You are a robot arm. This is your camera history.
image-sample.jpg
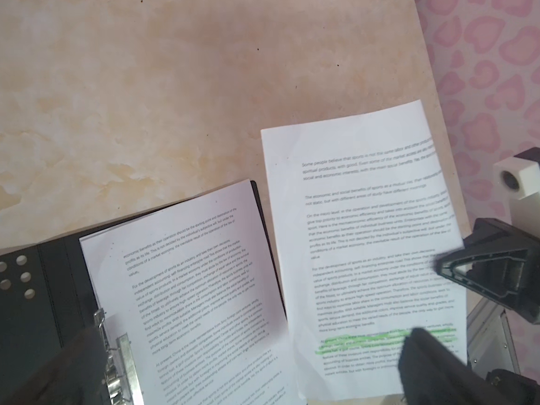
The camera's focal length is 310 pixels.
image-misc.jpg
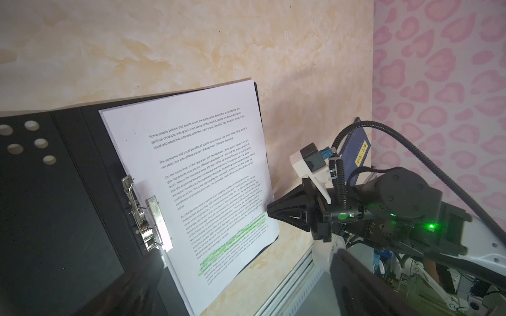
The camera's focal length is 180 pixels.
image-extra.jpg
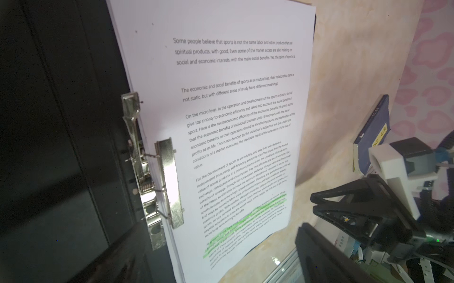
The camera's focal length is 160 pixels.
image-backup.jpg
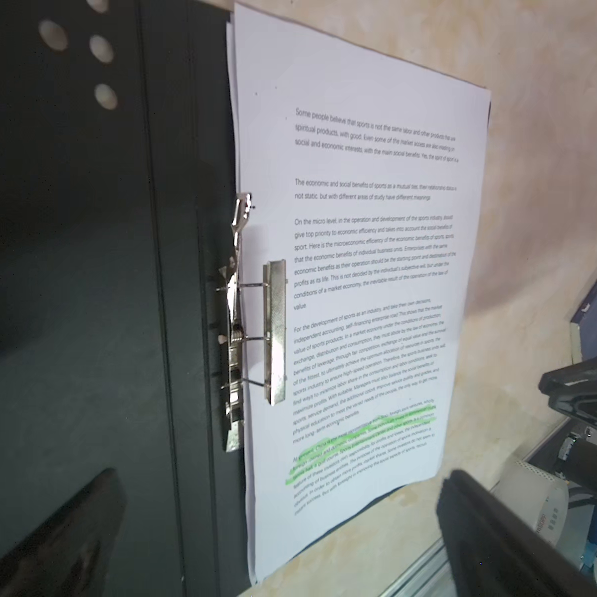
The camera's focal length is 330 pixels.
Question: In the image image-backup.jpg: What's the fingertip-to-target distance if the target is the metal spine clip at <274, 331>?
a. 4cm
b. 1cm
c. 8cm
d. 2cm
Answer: c

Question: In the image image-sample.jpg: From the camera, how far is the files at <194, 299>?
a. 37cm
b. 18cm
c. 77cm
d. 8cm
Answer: a

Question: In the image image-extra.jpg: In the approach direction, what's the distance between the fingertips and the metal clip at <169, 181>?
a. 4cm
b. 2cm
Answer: a

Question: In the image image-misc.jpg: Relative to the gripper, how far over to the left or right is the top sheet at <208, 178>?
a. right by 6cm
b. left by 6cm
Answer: b

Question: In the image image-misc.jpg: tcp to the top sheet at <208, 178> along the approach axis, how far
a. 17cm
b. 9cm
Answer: a

